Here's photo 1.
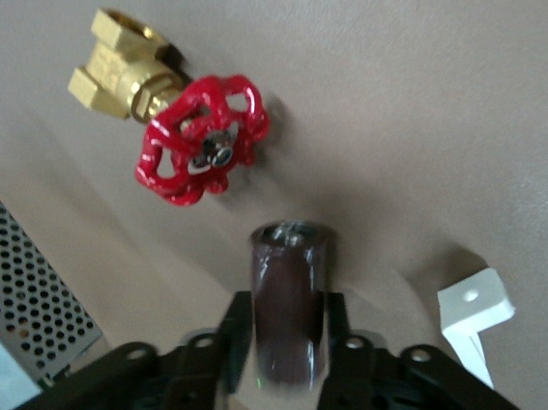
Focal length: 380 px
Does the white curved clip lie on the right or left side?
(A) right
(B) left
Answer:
(A)
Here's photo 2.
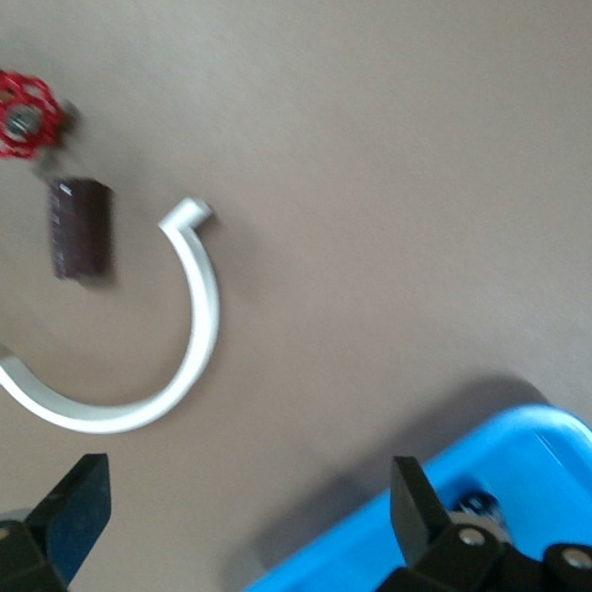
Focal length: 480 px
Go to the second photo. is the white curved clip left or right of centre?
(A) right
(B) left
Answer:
(B)
